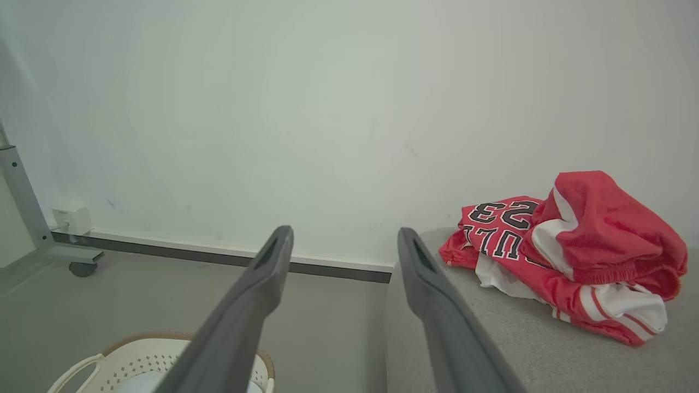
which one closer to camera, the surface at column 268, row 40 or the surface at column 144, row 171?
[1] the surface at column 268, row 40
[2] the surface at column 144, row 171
1
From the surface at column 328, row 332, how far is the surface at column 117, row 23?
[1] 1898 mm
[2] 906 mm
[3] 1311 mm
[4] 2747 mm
2
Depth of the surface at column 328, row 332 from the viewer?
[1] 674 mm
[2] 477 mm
1
